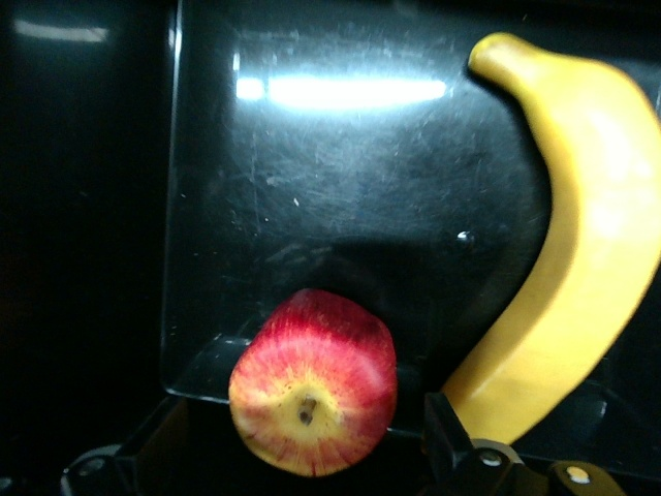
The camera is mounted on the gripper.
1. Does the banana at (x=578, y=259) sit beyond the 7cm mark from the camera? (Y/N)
Y
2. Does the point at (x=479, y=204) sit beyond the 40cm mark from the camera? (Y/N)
N
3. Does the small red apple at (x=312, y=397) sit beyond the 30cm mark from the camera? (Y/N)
N
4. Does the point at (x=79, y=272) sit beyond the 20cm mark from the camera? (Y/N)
N
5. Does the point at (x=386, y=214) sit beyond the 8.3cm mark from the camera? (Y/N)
Y
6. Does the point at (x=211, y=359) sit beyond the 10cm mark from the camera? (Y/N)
Y
